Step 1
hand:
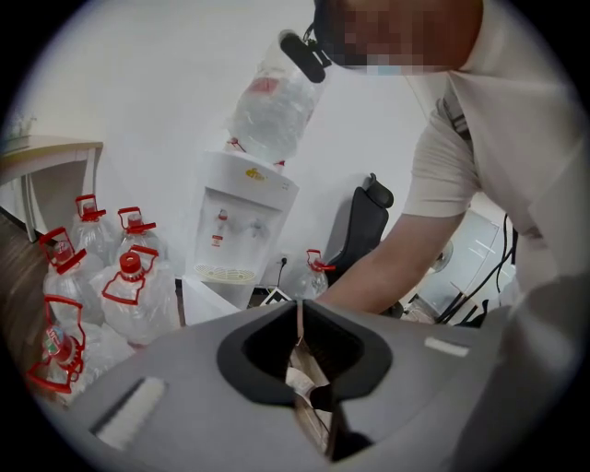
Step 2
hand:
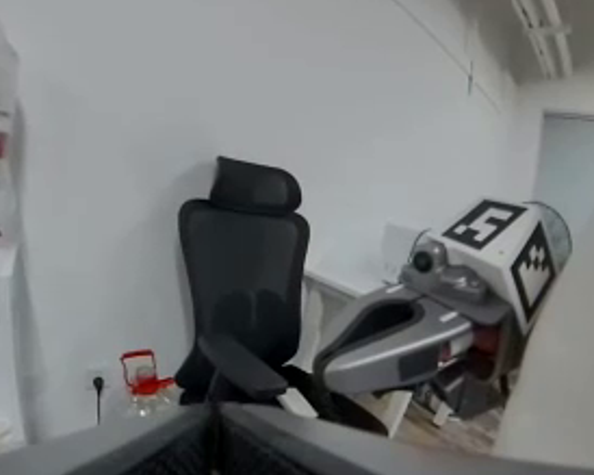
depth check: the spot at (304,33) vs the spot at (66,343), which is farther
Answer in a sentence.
I'd go with the spot at (304,33).
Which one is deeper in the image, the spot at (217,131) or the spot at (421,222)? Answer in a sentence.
The spot at (421,222) lies farther out.
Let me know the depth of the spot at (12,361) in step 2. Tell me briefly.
About 48.0 centimeters from the camera.
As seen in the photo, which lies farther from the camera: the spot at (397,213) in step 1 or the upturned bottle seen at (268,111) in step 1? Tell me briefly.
The spot at (397,213) in step 1, I'd say.
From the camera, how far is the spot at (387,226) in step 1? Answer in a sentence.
That's 118.5 centimeters.
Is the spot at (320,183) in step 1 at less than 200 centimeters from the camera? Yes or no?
Yes.
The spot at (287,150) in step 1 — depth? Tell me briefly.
Maybe 44.7 centimeters.
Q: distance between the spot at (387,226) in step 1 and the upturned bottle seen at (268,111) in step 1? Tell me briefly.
Somewhere around 131.1 centimeters.
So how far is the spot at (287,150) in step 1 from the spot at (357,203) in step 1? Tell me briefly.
Estimated: 54.1 centimeters.
